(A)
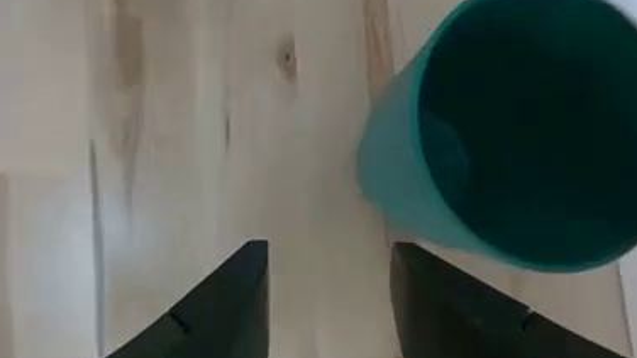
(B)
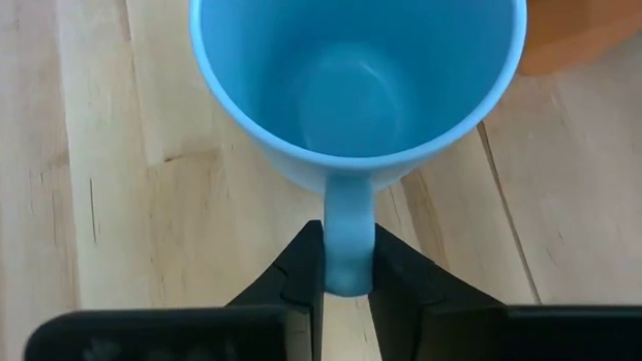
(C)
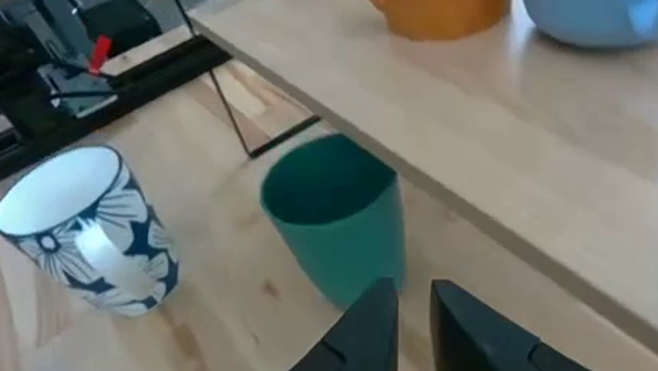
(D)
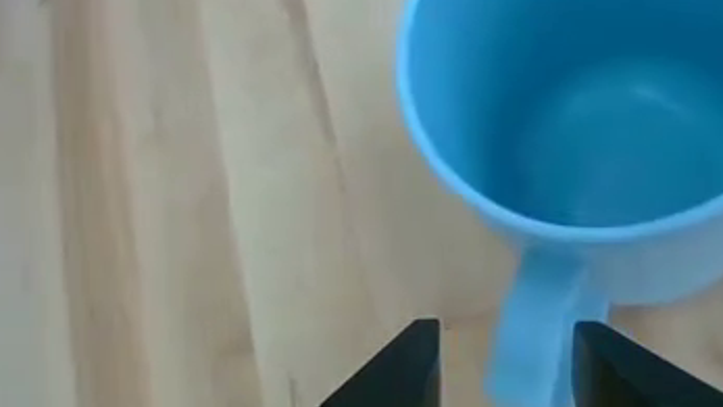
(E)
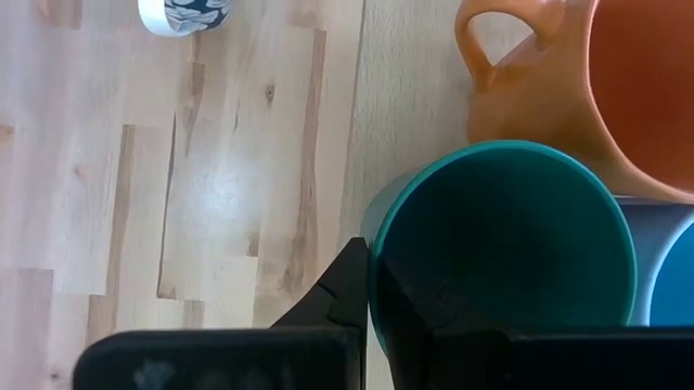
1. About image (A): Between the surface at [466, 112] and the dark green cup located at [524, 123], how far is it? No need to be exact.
31 mm
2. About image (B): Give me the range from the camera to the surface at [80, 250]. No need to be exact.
184 mm
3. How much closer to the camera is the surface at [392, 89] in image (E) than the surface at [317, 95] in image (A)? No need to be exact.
43 mm
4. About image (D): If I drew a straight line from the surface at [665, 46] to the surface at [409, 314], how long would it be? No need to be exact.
115 mm
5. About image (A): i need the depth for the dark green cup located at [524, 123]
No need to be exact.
208 mm
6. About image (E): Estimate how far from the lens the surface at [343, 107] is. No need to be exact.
345 mm
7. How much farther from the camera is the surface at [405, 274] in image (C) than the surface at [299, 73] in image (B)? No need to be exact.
185 mm
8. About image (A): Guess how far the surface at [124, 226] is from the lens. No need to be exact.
223 mm
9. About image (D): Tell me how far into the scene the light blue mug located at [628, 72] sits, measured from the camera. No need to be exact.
205 mm
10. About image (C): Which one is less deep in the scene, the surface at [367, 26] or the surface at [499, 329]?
the surface at [499, 329]
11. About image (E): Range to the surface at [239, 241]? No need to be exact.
333 mm
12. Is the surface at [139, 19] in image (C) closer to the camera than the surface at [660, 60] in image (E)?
nope
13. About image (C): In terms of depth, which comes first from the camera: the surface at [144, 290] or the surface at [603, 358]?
the surface at [603, 358]
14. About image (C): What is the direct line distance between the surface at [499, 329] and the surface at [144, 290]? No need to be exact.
332 mm
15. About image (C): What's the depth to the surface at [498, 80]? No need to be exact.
228 mm
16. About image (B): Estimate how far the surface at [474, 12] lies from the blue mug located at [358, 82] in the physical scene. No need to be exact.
60 mm
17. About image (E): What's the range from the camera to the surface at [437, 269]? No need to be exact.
150 mm
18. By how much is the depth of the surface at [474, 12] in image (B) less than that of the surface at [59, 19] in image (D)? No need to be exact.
248 mm
